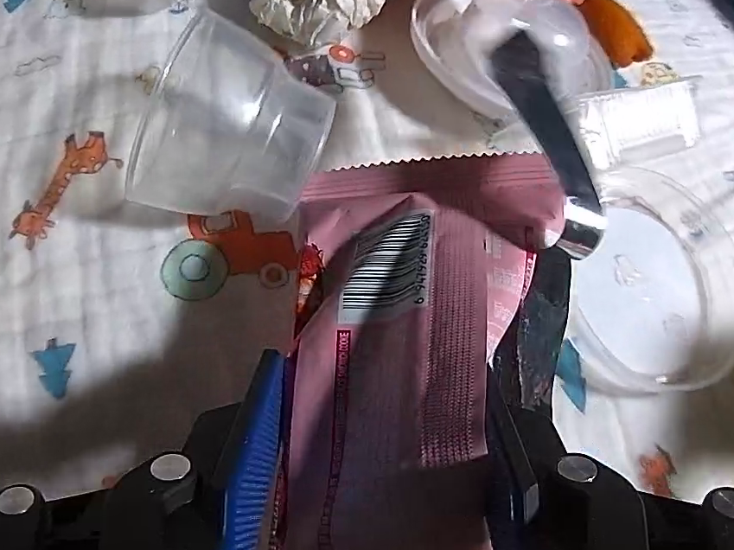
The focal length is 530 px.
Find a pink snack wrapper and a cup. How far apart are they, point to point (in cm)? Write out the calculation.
Pink snack wrapper: pixel (378, 540), depth ≈ 9.2 cm
Cup: pixel (233, 134), depth ≈ 13.7 cm
Gap in the image plane ≈ 9.4 cm
Depth gap = 13.7 - 9.2 = 4.5 cm
Straight-line distance = sqrt(gap in the image plane^2 + depth gap^2) = sqrt(9.4^2 + 4.5^2) = 10.4 cm
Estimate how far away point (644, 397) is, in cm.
17.5
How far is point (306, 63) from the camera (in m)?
0.211
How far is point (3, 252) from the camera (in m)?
0.151
